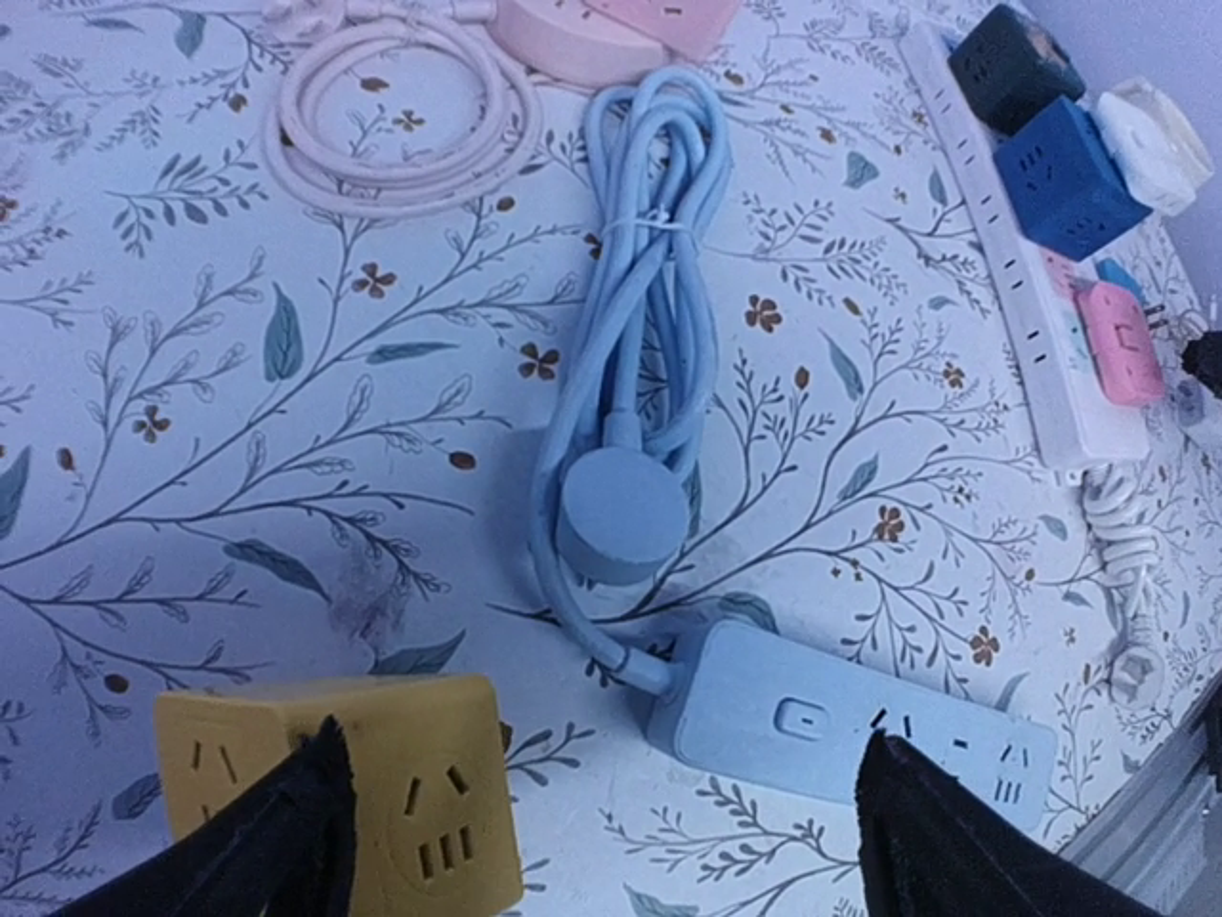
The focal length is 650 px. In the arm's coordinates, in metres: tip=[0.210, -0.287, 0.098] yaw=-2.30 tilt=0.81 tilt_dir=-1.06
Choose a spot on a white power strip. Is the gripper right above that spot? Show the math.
White power strip: at (1083, 430)
Where the gripper would land: (506, 719)
Gap right in the picture ≈ 0.255 m
Gap up in the picture ≈ 0.106 m
Picture right, in the arm's axes = (cos(yaw), sin(yaw)) = (cos(-2.30), sin(-2.30)) = (-0.666, -0.746)
Picture up, in the arm's axes = (-sin(yaw), cos(yaw)) = (0.746, -0.666)
Move = gap right × picture right + gap up × picture up = 0.255 × (-0.666, -0.746) + 0.106 × (0.746, -0.666) = (-0.091, -0.261) m
Target = tip + move = (0.210, -0.287) + (-0.091, -0.261) = (0.119, -0.548) m
Distance to move = √((-0.091)² + (-0.261)²) = 0.276 m
Lined up (within 0.02 m)? 0.276 ≥ 0.02, so no
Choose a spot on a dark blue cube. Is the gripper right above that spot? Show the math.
Dark blue cube: at (1072, 199)
Where the gripper would land: (506, 719)
Gap right in the picture ≈ 0.246 m
Gap up in the picture ≈ 0.213 m
Picture right, in the arm's axes = (cos(yaw), sin(yaw)) = (cos(-2.30), sin(-2.30)) = (-0.666, -0.746)
Picture up, in the arm's axes = (-sin(yaw), cos(yaw)) = (0.746, -0.666)
Move = gap right × picture right + gap up × picture up = 0.246 × (-0.666, -0.746) + 0.213 × (0.746, -0.666) = (-0.005, -0.325) m
Target = tip + move = (0.210, -0.287) + (-0.005, -0.325) = (0.205, -0.612) m
Distance to move = √((-0.005)² + (-0.325)²) = 0.325 m
Lined up (within 0.02 m)? 0.325 ≥ 0.02, so no
